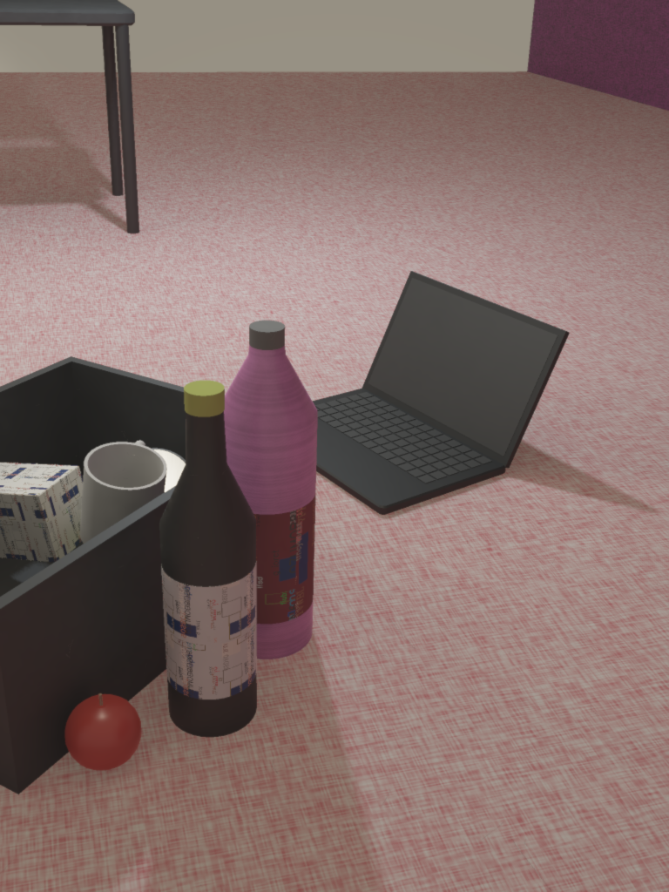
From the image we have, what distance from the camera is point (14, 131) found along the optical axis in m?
3.430

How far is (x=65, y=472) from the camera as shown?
1.009 metres

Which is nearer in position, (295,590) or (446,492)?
(295,590)

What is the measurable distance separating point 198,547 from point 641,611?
501 millimetres

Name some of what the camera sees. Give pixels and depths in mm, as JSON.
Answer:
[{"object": "mug", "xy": [118, 472], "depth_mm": 998}, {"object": "laptop", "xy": [437, 398], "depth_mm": 1416}]

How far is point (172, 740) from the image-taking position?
34.06 inches

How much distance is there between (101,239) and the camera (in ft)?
7.442

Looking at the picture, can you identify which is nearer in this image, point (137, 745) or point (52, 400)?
point (137, 745)

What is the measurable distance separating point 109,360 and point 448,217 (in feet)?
3.895

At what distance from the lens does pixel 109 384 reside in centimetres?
114.7

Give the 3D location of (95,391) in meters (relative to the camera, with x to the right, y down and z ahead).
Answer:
(-0.267, -0.061, 1.162)

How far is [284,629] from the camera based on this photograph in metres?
0.956

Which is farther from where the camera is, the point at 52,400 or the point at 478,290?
the point at 478,290

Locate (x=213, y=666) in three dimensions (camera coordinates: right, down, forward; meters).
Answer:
(-0.097, 0.178, 0.838)

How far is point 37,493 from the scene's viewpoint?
3.190 feet

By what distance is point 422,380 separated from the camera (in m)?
1.442

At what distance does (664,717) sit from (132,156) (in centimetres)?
174.7

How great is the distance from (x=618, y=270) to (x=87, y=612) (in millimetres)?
1633
